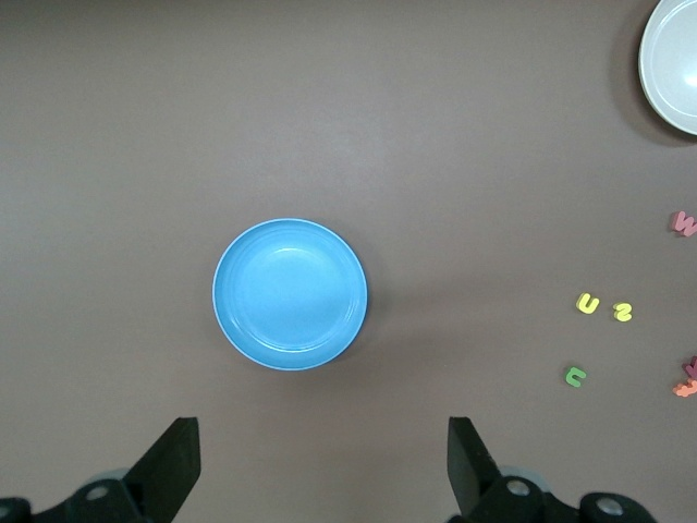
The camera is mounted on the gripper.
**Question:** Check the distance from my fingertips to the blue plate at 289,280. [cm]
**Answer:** approx 39.9 cm

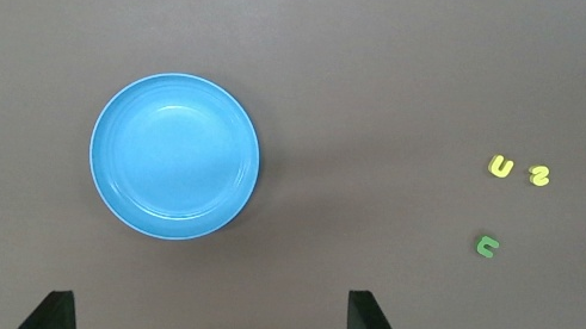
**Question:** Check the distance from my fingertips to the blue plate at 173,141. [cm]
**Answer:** approx 39.9 cm

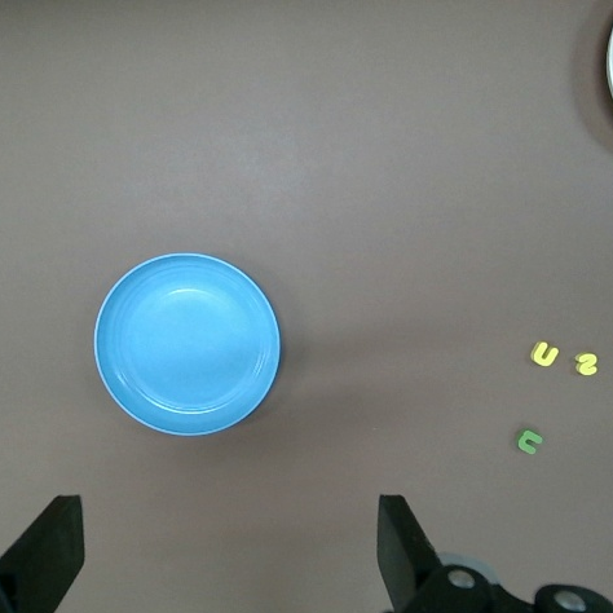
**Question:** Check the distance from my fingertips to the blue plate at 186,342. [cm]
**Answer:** approx 39.5 cm

